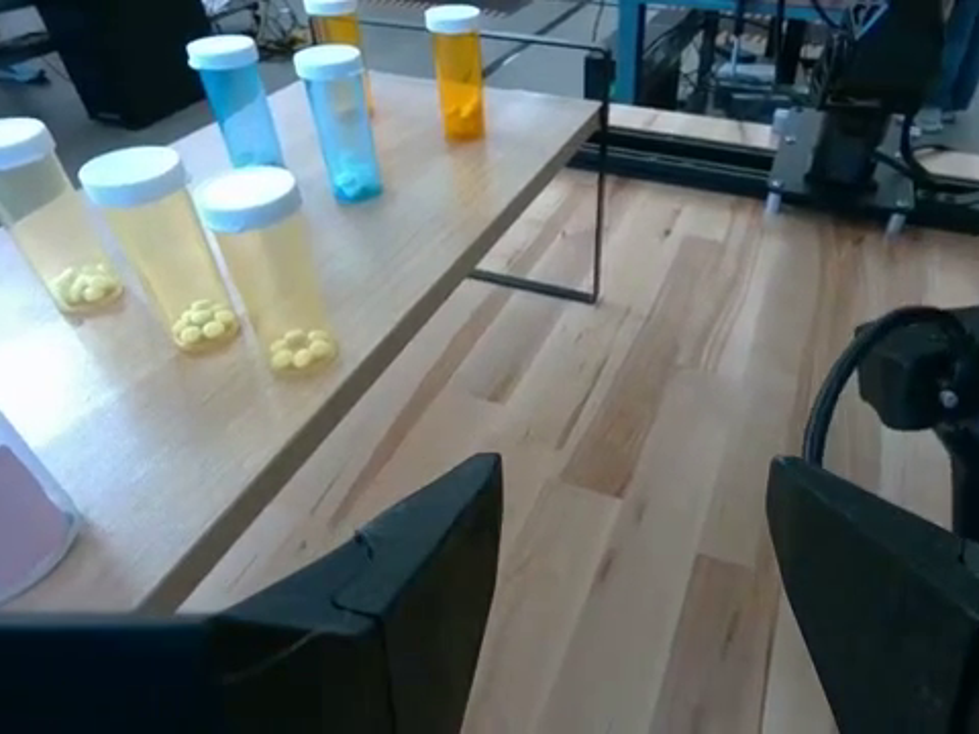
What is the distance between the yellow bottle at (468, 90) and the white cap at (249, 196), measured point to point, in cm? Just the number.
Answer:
19.4
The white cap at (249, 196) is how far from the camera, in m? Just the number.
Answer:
0.178
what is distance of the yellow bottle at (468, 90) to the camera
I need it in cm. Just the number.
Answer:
34.2
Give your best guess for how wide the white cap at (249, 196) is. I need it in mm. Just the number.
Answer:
25
